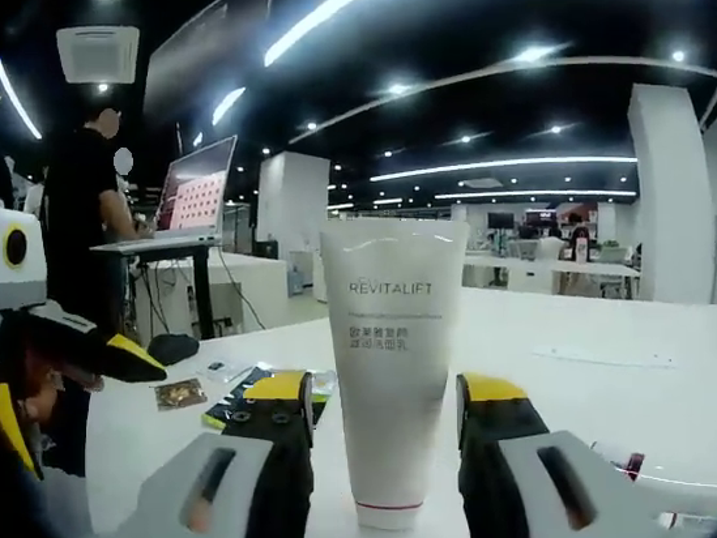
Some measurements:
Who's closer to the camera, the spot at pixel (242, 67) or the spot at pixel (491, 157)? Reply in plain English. The spot at pixel (242, 67) is the nearer one.
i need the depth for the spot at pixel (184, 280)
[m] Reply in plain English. It's roughly 1.52 meters from the lens.
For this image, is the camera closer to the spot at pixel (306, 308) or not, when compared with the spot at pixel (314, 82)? No
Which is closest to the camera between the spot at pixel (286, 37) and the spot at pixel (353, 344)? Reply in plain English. I'd say the spot at pixel (353, 344).
